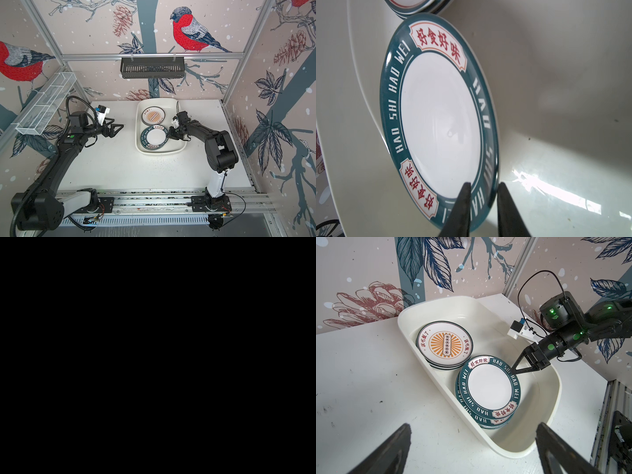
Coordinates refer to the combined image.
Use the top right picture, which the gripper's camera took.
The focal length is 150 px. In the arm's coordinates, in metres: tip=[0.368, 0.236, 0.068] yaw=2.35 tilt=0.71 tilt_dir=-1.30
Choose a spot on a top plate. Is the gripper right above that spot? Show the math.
Top plate: at (439, 121)
Spot straight below the gripper: (487, 184)
Error right in the picture ≈ -0.071 m
Error up in the picture ≈ 0.026 m
Picture right, in the arm's axes = (cos(yaw), sin(yaw)) = (cos(2.35), sin(2.35)) = (-0.703, 0.711)
Picture up, in the arm's axes = (-sin(yaw), cos(yaw)) = (-0.711, -0.703)
Move = error right · picture right + error up · picture up = -0.071 · (-0.703, 0.711) + 0.026 · (-0.711, -0.703) = (0.031, -0.069) m
Goal = tip + move = (0.368, 0.236) + (0.031, -0.069) = (0.399, 0.167) m
Length of the move = √(0.031² + (-0.069)²) = 0.076 m
Lined up (within 0.02 m)? 0.076 ≥ 0.02, so no
